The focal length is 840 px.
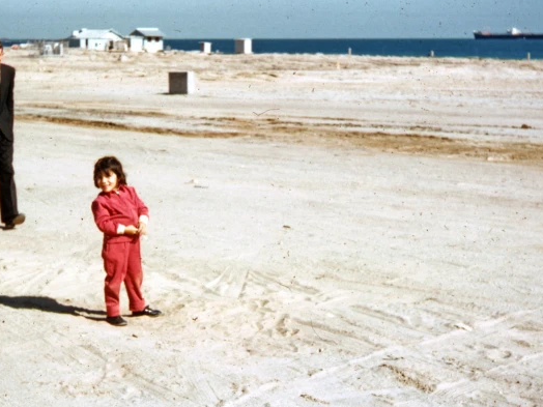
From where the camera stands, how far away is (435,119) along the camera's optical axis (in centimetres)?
2079

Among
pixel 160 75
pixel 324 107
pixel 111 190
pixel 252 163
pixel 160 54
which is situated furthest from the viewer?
pixel 160 54

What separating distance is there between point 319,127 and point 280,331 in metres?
13.5

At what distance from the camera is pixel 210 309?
6346 mm

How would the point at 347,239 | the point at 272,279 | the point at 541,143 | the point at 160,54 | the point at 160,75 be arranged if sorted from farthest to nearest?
1. the point at 160,54
2. the point at 160,75
3. the point at 541,143
4. the point at 347,239
5. the point at 272,279

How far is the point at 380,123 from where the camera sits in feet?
65.4

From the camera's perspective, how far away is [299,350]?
5.52 m

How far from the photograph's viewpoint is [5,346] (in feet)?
17.9

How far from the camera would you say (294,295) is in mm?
6725

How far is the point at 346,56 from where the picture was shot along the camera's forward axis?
5796 cm

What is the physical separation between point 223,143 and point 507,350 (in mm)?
11295

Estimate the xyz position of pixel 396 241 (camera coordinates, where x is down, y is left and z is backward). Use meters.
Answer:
(0.39, -1.27, -8.64)

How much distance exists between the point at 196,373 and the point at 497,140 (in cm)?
1311

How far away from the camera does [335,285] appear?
7.05 m

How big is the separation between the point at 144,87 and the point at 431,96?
35.9ft

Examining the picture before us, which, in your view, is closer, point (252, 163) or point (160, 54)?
point (252, 163)

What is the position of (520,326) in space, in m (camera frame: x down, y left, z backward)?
(0.87, -1.76, -6.08)

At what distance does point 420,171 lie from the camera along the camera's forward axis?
13100mm

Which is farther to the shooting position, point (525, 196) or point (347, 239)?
point (525, 196)

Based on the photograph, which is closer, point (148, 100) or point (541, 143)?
point (541, 143)

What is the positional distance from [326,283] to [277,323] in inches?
45.3

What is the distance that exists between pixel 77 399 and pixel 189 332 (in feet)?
4.27

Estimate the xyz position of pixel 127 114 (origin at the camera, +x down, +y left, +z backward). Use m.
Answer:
(-2.34, 3.77, -21.84)
